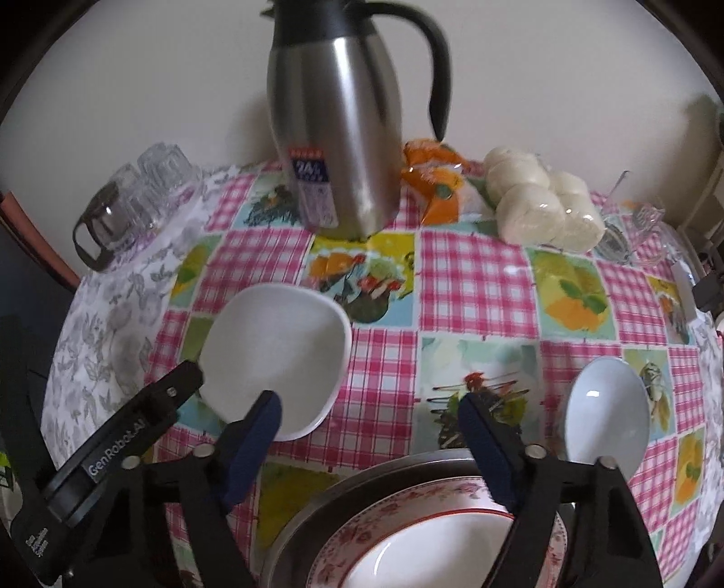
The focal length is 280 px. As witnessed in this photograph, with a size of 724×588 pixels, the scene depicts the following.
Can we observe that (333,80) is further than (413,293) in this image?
No

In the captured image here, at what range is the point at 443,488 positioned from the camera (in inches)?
5.57

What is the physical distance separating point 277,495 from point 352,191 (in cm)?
28.0

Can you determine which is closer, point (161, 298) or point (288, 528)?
point (288, 528)

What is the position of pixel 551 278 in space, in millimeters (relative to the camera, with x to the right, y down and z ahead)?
(207, -45, 260)

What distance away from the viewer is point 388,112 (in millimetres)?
195

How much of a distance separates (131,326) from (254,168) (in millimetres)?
311

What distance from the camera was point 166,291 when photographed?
0.291m

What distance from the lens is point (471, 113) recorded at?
1.024ft

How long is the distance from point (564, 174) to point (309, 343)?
357 mm

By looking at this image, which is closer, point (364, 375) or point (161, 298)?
point (364, 375)

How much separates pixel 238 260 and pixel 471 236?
0.271 m

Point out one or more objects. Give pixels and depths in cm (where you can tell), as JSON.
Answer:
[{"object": "table", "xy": [475, 281], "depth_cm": 26.5}, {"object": "pale blue bowl", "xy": [607, 416]}, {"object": "flower-rimmed plate", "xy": [407, 534], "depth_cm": 10.0}, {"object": "steel thermos jug", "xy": [334, 136], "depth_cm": 19.3}, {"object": "white square bowl", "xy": [275, 358], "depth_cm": 24.2}, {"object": "grey metal dish", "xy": [316, 511], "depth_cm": 13.5}]

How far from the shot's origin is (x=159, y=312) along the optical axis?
278mm

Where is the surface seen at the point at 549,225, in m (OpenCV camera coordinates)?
(0.197, -0.102, 0.242)

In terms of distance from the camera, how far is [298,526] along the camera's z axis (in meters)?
0.131

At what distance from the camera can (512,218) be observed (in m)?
0.247

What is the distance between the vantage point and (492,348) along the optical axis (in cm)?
23.5
